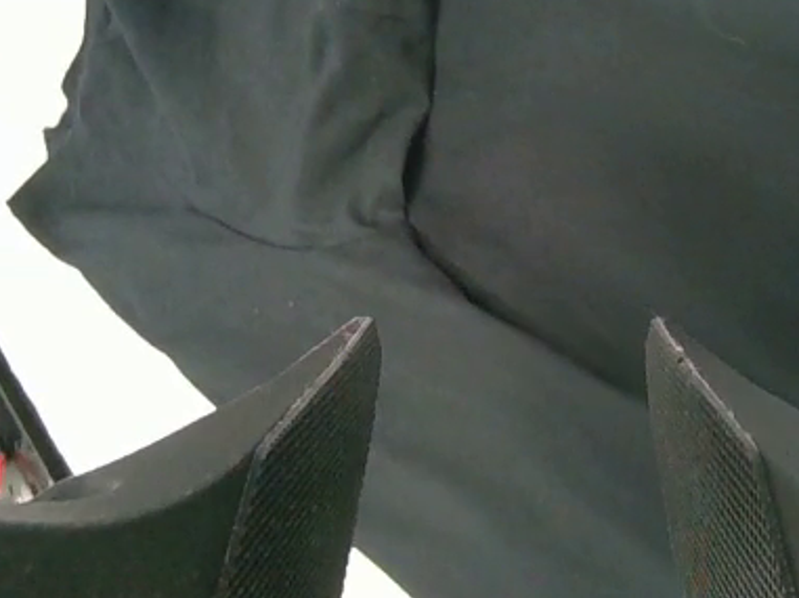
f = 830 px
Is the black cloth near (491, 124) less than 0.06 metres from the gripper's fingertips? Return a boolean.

false

